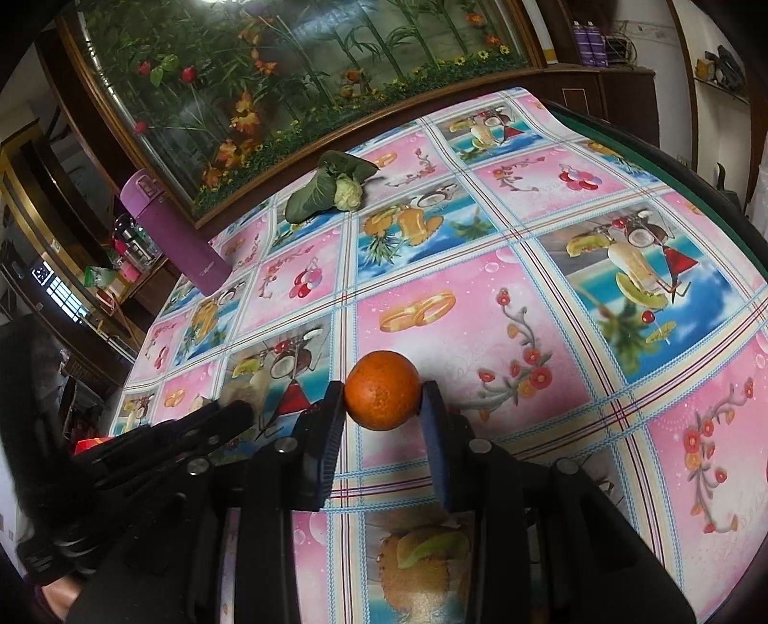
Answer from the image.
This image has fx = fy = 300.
Which edge of the image, left or right, should be trimmed inward to remove the orange at pixel (x=382, y=389) while keeping the purple flask at pixel (x=142, y=196)? -> right
Cropping slivers off the image's lower edge, which object is lost sooner, the orange at pixel (x=382, y=389) or the purple flask at pixel (x=142, y=196)? -> the orange
Switching sharp focus from the orange at pixel (x=382, y=389) to the purple flask at pixel (x=142, y=196), should the focus distance move farther or nearer? -> farther
Sweeping your eyes across this photo in one direction, from which side, left or right, should you start so that the purple flask at pixel (x=142, y=196) is seen before the orange at pixel (x=382, y=389)? -> left
